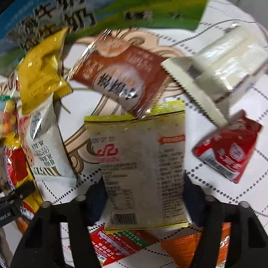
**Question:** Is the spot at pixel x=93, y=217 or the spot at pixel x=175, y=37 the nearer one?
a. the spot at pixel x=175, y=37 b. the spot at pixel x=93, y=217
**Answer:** b

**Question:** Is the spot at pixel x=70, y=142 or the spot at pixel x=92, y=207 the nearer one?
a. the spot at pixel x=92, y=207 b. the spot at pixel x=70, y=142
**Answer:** a

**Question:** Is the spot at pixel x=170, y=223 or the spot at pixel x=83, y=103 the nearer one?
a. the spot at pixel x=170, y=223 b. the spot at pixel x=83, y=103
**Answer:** a

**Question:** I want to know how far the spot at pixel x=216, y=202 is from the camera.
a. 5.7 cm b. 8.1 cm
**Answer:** a

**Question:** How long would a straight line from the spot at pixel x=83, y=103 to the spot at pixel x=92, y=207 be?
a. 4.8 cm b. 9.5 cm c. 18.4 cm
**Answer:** b

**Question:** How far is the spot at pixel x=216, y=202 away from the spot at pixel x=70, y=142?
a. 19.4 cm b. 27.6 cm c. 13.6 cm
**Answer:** c

